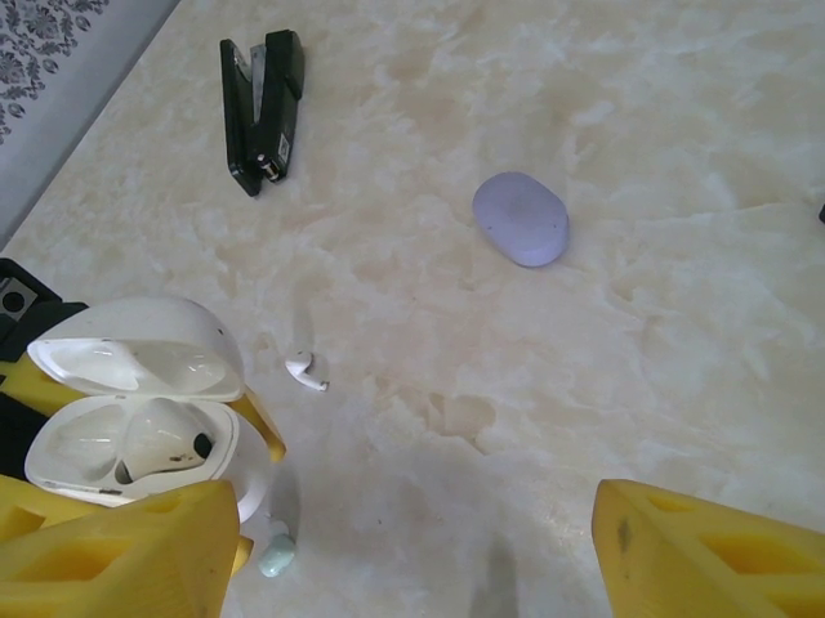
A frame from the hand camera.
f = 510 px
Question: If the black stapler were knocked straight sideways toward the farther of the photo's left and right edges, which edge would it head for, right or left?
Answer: right

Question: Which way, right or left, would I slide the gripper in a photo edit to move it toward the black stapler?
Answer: left

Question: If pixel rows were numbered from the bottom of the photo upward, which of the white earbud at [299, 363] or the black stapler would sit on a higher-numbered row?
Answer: the black stapler

